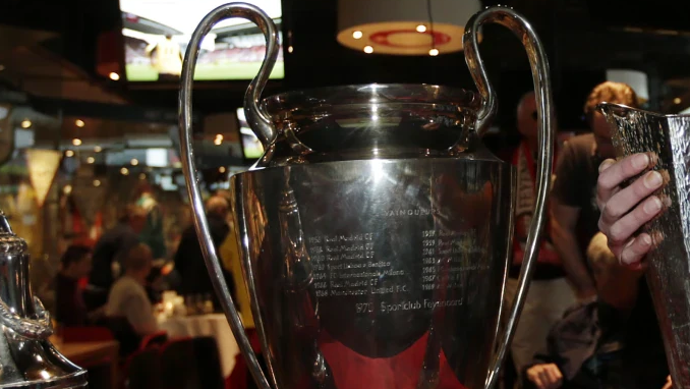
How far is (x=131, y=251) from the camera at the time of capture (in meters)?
6.15

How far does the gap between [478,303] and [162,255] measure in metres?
5.79

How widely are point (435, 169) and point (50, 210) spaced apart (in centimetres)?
605

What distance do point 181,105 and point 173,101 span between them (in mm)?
5844

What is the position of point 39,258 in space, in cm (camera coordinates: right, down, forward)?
(-196, 40, 639)

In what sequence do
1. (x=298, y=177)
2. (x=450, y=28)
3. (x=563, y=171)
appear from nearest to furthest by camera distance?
(x=298, y=177), (x=563, y=171), (x=450, y=28)

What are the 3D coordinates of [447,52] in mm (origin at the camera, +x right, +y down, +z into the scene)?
(696, -962, 6112)

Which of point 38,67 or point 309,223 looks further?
point 38,67

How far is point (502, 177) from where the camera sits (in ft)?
2.60

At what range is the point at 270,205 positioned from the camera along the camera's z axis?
0.76 metres

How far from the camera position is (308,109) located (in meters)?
0.78

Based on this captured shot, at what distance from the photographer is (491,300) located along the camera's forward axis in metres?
0.80

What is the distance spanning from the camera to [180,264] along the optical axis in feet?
20.7

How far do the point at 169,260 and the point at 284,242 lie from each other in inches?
228

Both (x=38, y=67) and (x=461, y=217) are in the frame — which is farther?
(x=38, y=67)

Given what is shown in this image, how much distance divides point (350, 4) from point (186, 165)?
502 cm

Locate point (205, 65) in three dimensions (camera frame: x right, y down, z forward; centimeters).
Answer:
(-88, -84, 610)

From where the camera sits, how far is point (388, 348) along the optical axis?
0.77m

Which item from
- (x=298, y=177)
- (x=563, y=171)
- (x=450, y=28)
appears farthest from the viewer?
(x=450, y=28)

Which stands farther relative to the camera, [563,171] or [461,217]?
[563,171]

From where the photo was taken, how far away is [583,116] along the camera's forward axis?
5.54 m

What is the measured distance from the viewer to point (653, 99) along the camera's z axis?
18.8 feet

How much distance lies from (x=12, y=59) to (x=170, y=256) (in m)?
1.69
